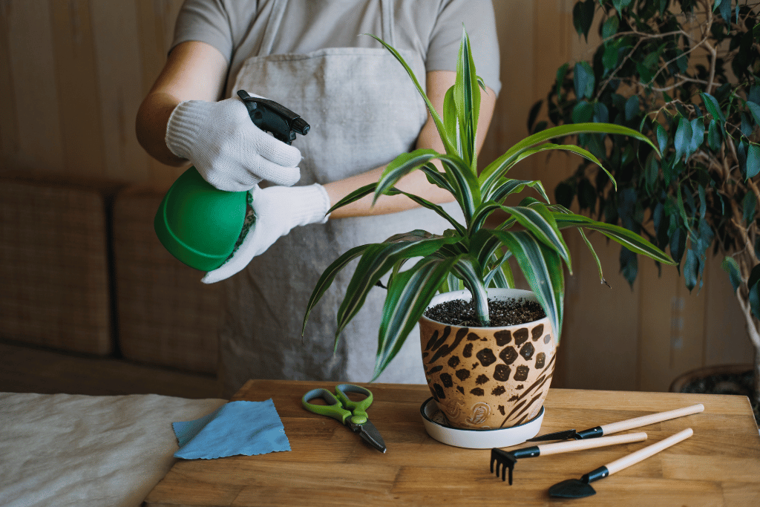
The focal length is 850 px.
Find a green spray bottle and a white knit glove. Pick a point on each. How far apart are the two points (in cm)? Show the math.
Green spray bottle: pixel (213, 208), depth ≈ 108.2 cm
White knit glove: pixel (229, 146), depth ≈ 111.0 cm
Offset in the image plane ≈ 8.5 cm
Depth offset = 111.0 − 108.2 = 2.8 cm
Straight-line distance = √(offset in the image plane² + depth offset²) = √(8.5² + 2.8²) = 8.9 cm
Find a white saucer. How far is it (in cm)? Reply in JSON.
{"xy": [479, 434], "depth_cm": 93.4}
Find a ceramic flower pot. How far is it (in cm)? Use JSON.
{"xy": [487, 367], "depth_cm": 90.3}
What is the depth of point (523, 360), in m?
0.903
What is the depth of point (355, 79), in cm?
143.8
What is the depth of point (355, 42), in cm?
146.9
